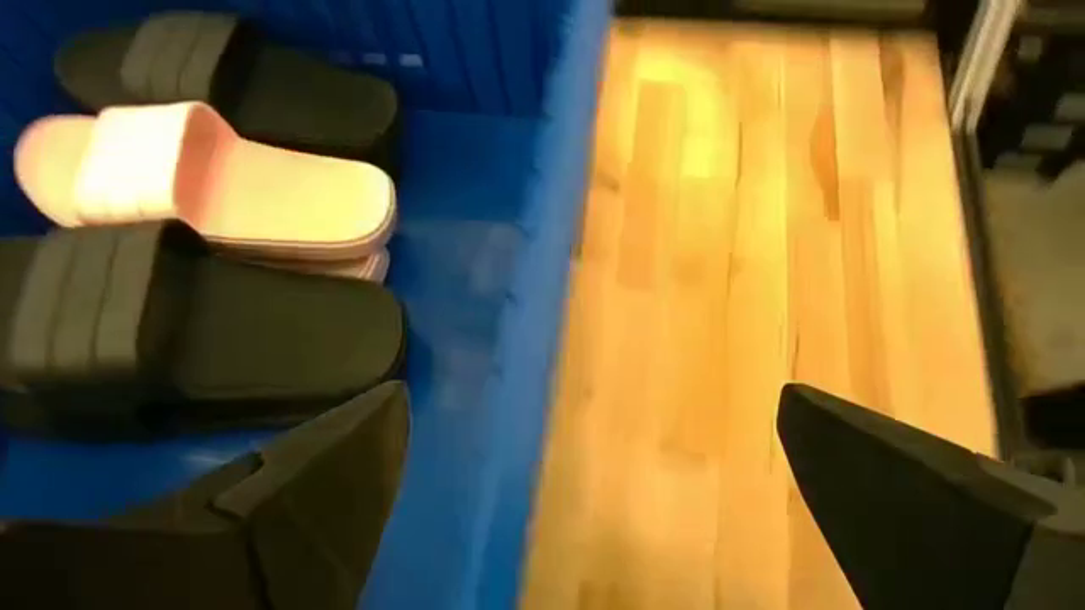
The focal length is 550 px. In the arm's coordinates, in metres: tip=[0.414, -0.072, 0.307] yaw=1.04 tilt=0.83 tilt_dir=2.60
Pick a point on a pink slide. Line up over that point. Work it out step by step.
Pink slide: pixel (148, 161)
Going straight down, the gripper lands at: (559, 537)
Error right in the picture ~ -0.274 m
Error up in the picture ~ 0.220 m
Picture right, in the arm's axes = (cos(yaw), sin(yaw)) = (cos(1.04), sin(1.04)) = (0.506, 0.862)
Picture up, in the arm's axes = (-sin(yaw), cos(yaw)) = (-0.862, 0.506)
Move = error right * picture right + error up * picture up = -0.274 * (0.506, 0.862) + 0.220 * (-0.862, 0.506) = (-0.328, -0.125) m
New position = tip + move = (0.414, -0.072) + (-0.328, -0.125) = (0.086, -0.197) m
Distance to move = sqrt((-0.328)**2 + (-0.125)**2) = 0.351 m
Lined up before the move (within 0.02 m)? 0.351 >= 0.02, so no
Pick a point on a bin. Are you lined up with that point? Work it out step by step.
Bin: pixel (487, 61)
Going straight down, the gripper lands at: (559, 537)
Error right in the picture ~ -0.057 m
Error up in the picture ~ 0.350 m
Picture right, in the arm's axes = (cos(yaw), sin(yaw)) = (cos(1.04), sin(1.04)) = (0.506, 0.862)
Picture up, in the arm's axes = (-sin(yaw), cos(yaw)) = (-0.862, 0.506)
Move = error right * picture right + error up * picture up = -0.057 * (0.506, 0.862) + 0.350 * (-0.862, 0.506) = (-0.331, 0.128) m
New position = tip + move = (0.414, -0.072) + (-0.331, 0.128) = (0.083, 0.056) m
Distance to move = sqrt((-0.331)**2 + 0.128**2) = 0.355 m
Lined up (within 0.02 m)? 0.355 >= 0.02, so no
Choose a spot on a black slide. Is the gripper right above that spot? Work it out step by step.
Black slide: pixel (299, 104)
Going straight down, the gripper lands at: (559, 537)
Error right in the picture ~ -0.205 m
Error up in the picture ~ 0.310 m
Picture right, in the arm's axes = (cos(yaw), sin(yaw)) = (cos(1.04), sin(1.04)) = (0.506, 0.862)
Picture up, in the arm's axes = (-sin(yaw), cos(yaw)) = (-0.862, 0.506)
Move = error right * picture right + error up * picture up = -0.205 * (0.506, 0.862) + 0.310 * (-0.862, 0.506) = (-0.371, -0.020) m
New position = tip + move = (0.414, -0.072) + (-0.371, -0.020) = (0.043, -0.092) m
Distance to move = sqrt((-0.371)**2 + (-0.020)**2) = 0.372 m
Lined up (within 0.02 m)? 0.372 >= 0.02, so no
